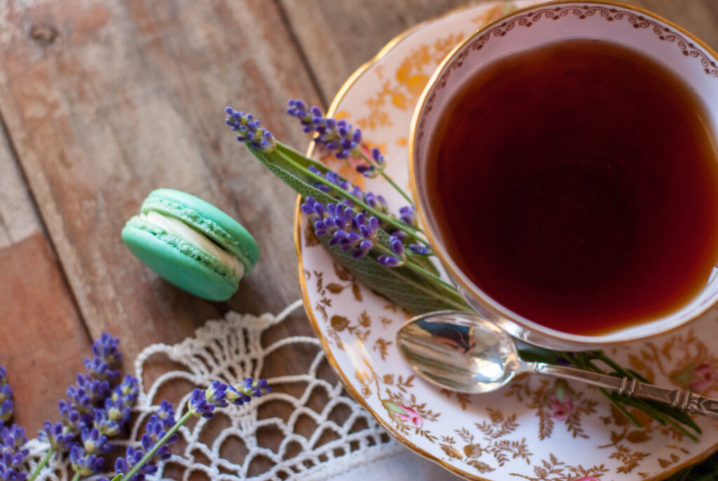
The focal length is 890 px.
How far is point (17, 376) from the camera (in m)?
0.306
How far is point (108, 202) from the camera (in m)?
0.317
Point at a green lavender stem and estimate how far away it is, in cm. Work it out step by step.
Pixel: (356, 199)
Edges: (275, 152), (426, 242)
Apparent size = sqrt((426 - 275)^2 + (242 - 152)^2) = 176 px
Real size: about 5.4 cm
Distance = focal length * real size / apparent size = 890 * 5.4 / 176 = 27.3 cm
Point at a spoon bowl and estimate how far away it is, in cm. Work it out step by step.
Pixel: (459, 351)
Edges: (396, 335), (521, 368)
Apparent size = sqrt((521 - 396)^2 + (368 - 335)^2) = 129 px
Real size: about 4.1 cm
Distance = focal length * real size / apparent size = 890 * 4.1 / 129 = 28.3 cm
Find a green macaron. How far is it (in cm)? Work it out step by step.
Pixel: (191, 244)
Edges: (135, 215), (247, 272)
Apparent size = sqrt((247 - 135)^2 + (272 - 215)^2) = 126 px
Real size: about 4.1 cm
Distance = focal length * real size / apparent size = 890 * 4.1 / 126 = 29.0 cm
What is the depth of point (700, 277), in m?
0.259
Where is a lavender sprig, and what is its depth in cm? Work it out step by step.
Pixel: (341, 140)
Edges: (289, 101), (410, 198)
Apparent size = sqrt((410 - 289)^2 + (198 - 101)^2) = 155 px
Real size: about 5.0 cm
Distance = focal length * real size / apparent size = 890 * 5.0 / 155 = 28.7 cm
